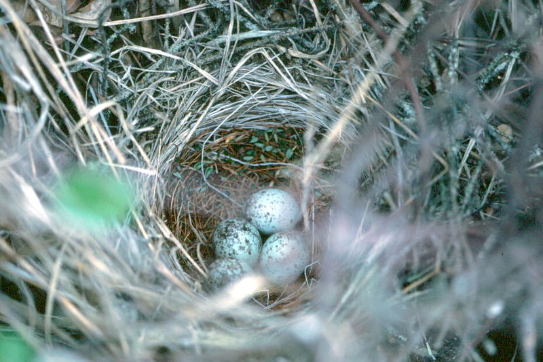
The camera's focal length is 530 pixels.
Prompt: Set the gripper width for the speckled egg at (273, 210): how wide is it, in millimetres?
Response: 16 millimetres

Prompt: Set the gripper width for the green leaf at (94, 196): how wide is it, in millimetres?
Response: 14 millimetres

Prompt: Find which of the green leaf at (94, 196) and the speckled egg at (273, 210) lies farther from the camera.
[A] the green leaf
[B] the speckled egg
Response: [B]

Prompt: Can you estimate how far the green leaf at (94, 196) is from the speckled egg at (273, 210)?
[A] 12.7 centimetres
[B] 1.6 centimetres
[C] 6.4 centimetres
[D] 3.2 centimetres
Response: [C]

